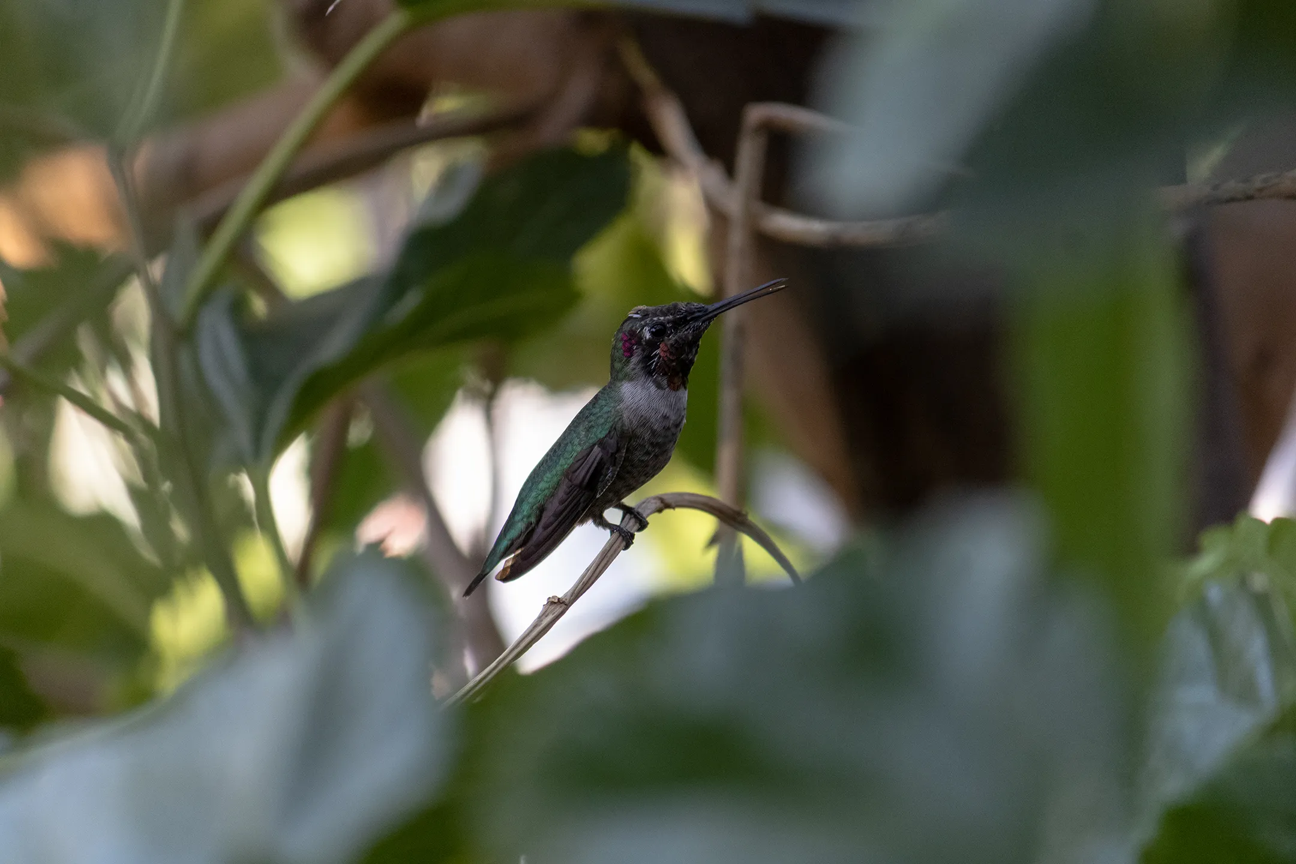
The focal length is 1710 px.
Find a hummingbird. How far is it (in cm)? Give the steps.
Location: (612, 437)
Edge pixels: (467, 595), (778, 279)
Apparent span = sqrt((778 - 467)^2 + (595 - 279)^2) = 443 px
True span: about 9.6 cm
Depth = focal length * true span / apparent span = 1710 * 9.6 / 443 = 37.1 cm
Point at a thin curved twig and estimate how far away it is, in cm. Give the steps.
Location: (605, 563)
Edge pixels: (444, 702), (735, 508)
Apparent span = sqrt((735 - 444)^2 + (702 - 508)^2) = 350 px
True span: about 6.5 cm
Depth = focal length * true span / apparent span = 1710 * 6.5 / 350 = 31.8 cm
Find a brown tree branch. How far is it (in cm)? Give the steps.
Location: (735, 338)
Edge pixels: (723, 583), (750, 105)
Apparent span = sqrt((750 - 723)^2 + (583 - 105)^2) = 479 px
True span: about 11.1 cm
Depth = focal length * true span / apparent span = 1710 * 11.1 / 479 = 39.6 cm
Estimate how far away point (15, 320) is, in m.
0.537
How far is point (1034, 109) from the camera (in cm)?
17.5
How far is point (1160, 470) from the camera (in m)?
0.168
